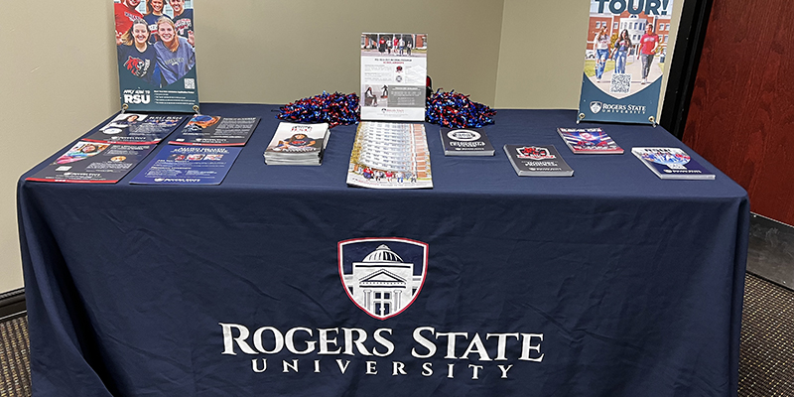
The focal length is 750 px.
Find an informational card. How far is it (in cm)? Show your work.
Position in the image: (93, 163)
Endpoints: (26, 179), (154, 147)
Span in the image = √((154 - 26)² + (179 - 147)²) = 132 px
Real span ≈ 33.0 cm
Depth = focal length × real span / span in the image = 750 × 33.0 / 132 = 187.5 cm
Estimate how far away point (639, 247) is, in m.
1.822
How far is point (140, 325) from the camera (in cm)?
190.4
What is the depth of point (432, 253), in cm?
183.7
